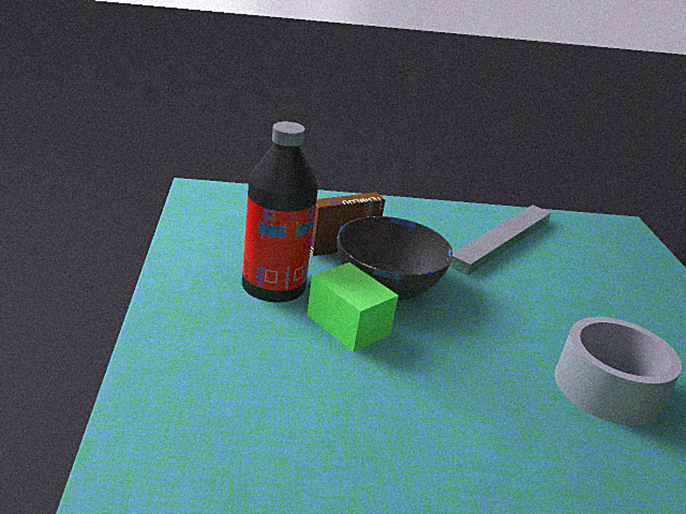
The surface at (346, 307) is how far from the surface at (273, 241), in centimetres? 9.8 cm.
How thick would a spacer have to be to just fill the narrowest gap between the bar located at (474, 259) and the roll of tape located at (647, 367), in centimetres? 15.5 cm.
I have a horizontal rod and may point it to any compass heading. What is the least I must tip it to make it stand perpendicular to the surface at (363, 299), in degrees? 90 deg.
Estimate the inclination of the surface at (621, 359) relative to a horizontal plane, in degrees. 90 deg.
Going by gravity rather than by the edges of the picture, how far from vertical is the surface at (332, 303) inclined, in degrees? 0 deg.
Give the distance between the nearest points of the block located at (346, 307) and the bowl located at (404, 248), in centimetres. 0.5 cm.
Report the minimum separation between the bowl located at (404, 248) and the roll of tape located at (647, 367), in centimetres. 13.3 cm.
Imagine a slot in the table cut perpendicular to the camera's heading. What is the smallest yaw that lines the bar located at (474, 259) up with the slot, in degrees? 51 deg.
